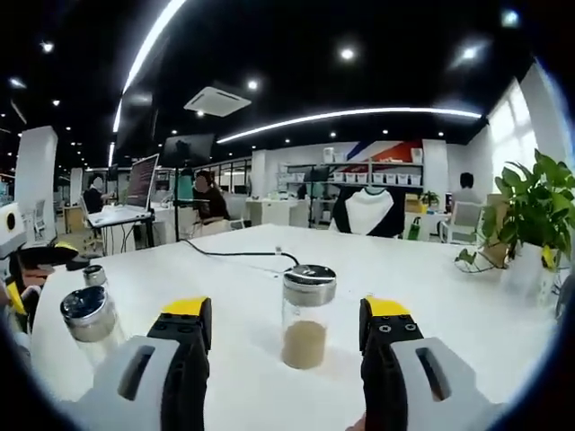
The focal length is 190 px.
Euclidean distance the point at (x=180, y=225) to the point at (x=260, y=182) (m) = 3.72
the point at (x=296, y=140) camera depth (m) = 5.50
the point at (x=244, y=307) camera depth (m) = 0.30
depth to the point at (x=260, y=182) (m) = 5.47
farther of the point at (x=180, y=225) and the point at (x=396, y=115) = point at (x=396, y=115)
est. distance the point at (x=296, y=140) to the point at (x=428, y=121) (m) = 3.89
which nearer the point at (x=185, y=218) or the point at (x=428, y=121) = point at (x=185, y=218)
